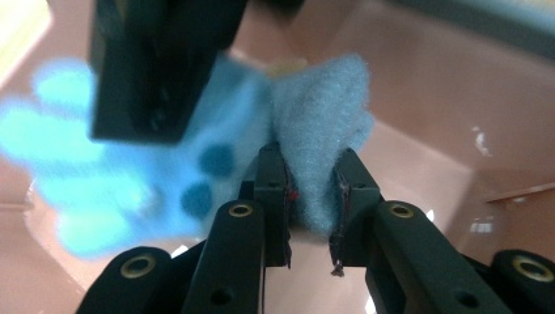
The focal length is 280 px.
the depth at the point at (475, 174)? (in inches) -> 5.8in
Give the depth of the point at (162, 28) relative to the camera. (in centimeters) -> 8.8cm
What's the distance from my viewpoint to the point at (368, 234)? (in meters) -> 0.075m
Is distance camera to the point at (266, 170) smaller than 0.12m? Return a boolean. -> true
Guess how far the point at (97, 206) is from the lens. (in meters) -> 0.115m
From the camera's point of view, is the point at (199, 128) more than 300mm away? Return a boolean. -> false
